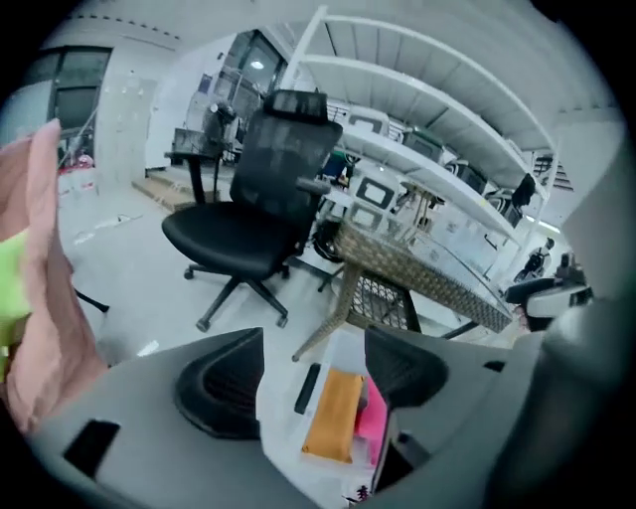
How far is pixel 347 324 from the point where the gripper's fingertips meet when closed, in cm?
49.7

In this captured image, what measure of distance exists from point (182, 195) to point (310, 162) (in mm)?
1736

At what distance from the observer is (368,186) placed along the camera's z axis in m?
0.852

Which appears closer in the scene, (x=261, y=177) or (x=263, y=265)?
(x=263, y=265)

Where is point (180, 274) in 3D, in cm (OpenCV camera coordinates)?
(-80.7, 12.1, 71.9)

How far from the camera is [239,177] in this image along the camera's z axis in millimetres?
696

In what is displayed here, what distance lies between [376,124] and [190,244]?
113.8cm

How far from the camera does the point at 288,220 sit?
749 mm

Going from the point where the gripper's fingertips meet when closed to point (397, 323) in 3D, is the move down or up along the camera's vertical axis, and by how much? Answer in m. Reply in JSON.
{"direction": "down", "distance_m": 0.243}

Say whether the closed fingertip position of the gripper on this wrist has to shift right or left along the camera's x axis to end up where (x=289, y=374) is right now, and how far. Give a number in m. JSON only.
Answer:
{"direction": "left", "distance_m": 0.115}

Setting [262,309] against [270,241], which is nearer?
[270,241]

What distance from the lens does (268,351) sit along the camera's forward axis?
0.592m

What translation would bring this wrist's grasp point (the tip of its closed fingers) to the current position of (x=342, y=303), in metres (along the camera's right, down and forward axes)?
(0.079, 0.100, 0.342)

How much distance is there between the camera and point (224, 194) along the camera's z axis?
171.8cm

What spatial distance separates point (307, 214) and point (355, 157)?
1052 millimetres

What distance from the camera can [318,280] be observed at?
1.110m

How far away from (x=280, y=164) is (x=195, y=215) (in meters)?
0.455

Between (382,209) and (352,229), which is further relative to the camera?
(382,209)

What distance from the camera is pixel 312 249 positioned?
44.48 inches

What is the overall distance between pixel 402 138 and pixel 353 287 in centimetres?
94.8

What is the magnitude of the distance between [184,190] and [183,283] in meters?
1.497

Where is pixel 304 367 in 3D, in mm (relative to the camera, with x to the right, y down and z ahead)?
(-45, 508, 581)

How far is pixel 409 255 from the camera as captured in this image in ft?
0.840

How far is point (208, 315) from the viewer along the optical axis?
536 mm

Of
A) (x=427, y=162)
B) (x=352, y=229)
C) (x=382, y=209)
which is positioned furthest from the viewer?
(x=382, y=209)

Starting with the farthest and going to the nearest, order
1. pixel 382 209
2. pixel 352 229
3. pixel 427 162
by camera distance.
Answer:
1. pixel 382 209
2. pixel 427 162
3. pixel 352 229

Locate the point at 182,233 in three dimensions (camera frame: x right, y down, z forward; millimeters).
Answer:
(-442, -73, 403)
